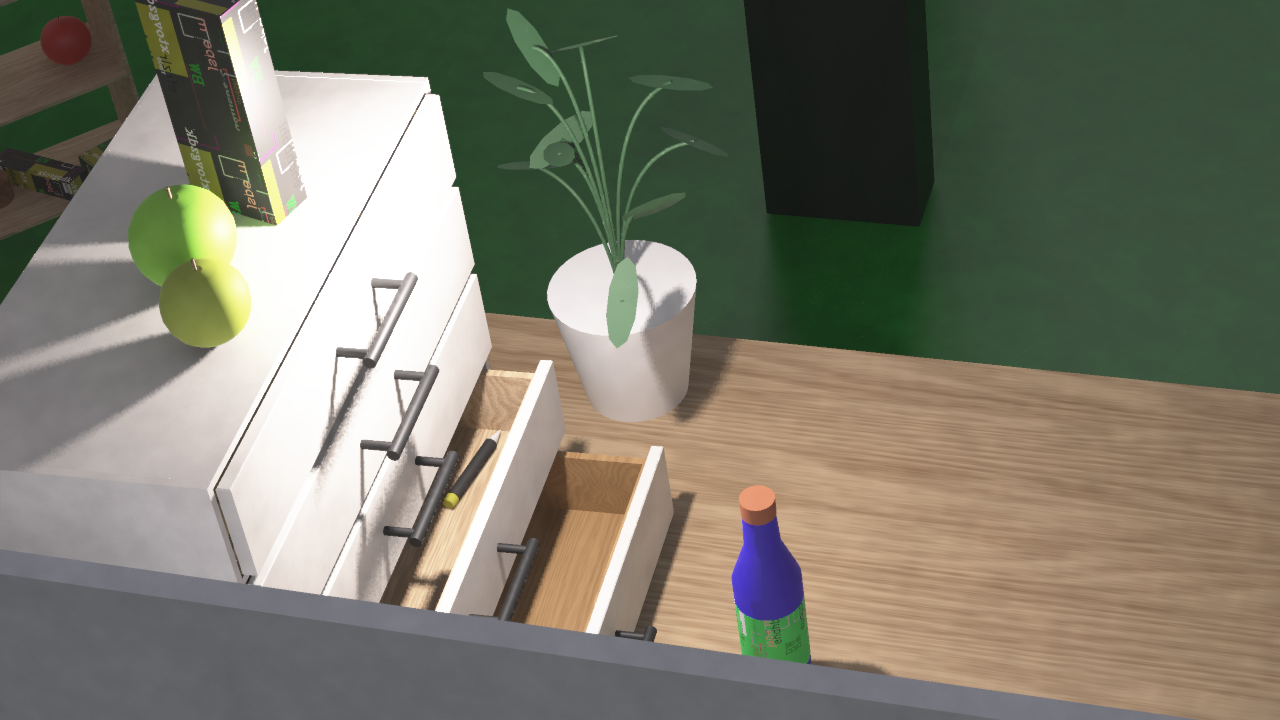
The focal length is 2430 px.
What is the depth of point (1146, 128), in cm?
381.0
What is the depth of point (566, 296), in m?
2.391
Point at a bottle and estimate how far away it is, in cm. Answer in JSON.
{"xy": [768, 585], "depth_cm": 203.6}
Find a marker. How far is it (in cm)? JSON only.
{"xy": [471, 471], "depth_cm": 223.6}
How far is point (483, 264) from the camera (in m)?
3.751
